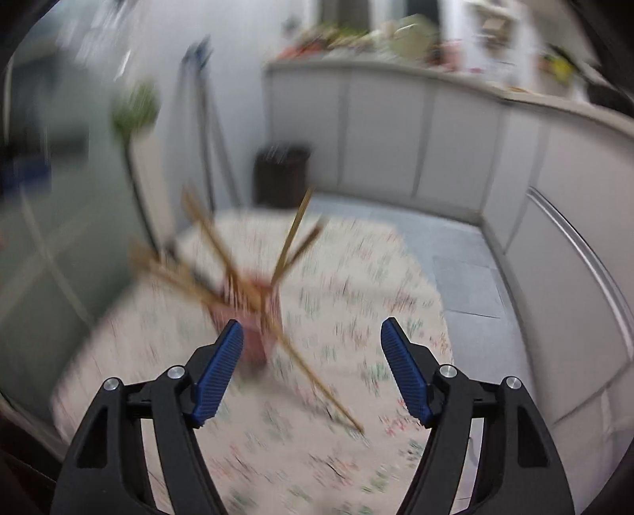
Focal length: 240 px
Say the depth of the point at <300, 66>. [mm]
approx. 909 millimetres

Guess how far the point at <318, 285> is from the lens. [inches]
approx. 16.7 inches

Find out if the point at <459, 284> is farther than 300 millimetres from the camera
yes

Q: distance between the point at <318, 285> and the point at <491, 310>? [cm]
approx. 70.8 centimetres

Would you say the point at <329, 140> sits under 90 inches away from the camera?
yes

